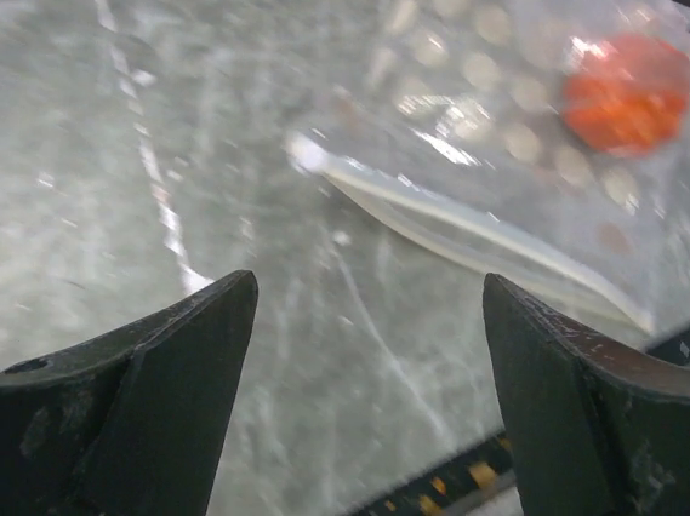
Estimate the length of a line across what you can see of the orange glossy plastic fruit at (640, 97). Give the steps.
Real size ≈ 8.0 cm
Endpoints: (567, 79), (687, 109)
Size in the image = √((687 − 567)² + (109 − 79)²) = 124 px
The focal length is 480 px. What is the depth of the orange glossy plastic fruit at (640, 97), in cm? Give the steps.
Depth = focal length × real size ÷ size in the image = 480 × 8.0 ÷ 124 = 31.0 cm
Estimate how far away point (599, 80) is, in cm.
31.6
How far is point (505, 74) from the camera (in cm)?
34.0
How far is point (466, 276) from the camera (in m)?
0.288
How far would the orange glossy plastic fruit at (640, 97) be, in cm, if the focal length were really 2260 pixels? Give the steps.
Depth = focal length × real size ÷ size in the image = 2260 × 8.0 ÷ 124 = 145.8 cm
